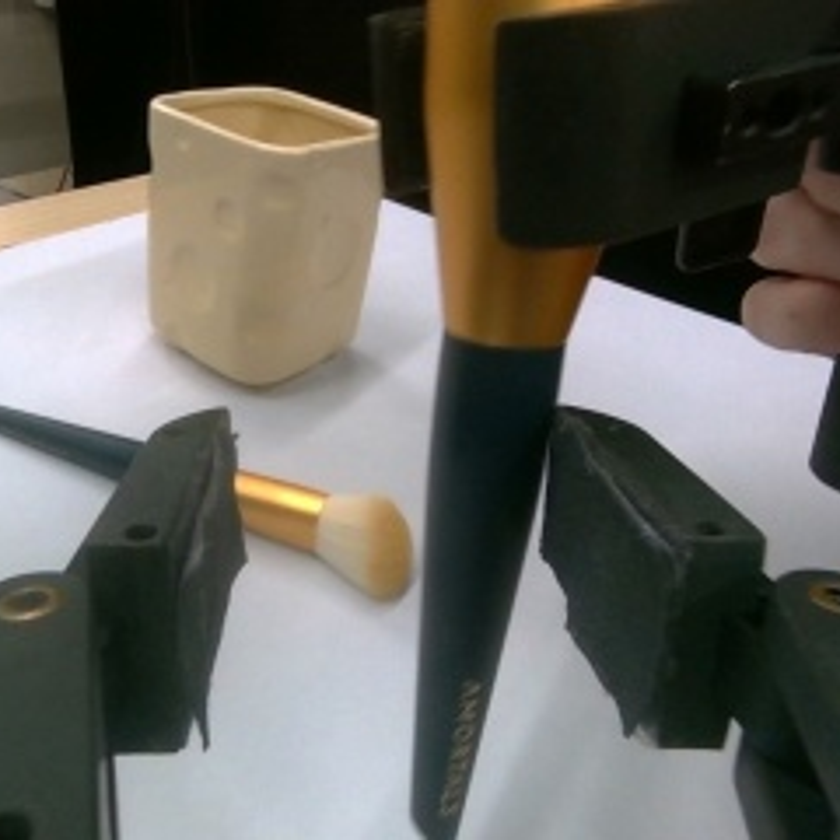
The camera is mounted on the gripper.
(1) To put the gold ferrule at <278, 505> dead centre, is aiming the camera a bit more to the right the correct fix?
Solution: no
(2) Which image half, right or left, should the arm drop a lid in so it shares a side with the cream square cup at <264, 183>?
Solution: left
